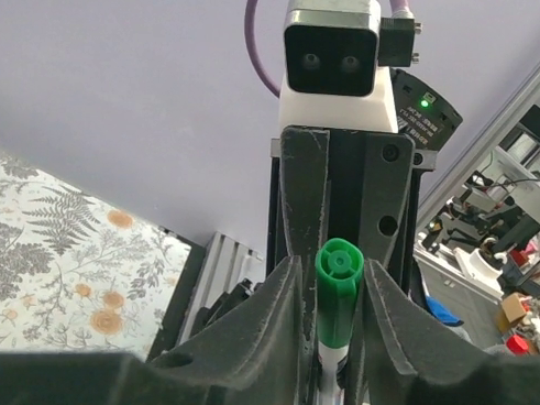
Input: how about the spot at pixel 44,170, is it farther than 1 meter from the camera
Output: Nope
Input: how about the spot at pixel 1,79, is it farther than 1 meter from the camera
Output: Nope
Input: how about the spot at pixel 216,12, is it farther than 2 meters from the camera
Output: Nope
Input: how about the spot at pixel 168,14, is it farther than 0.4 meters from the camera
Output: Yep
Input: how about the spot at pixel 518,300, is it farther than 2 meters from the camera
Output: Yep
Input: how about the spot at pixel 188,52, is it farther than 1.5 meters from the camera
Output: Nope
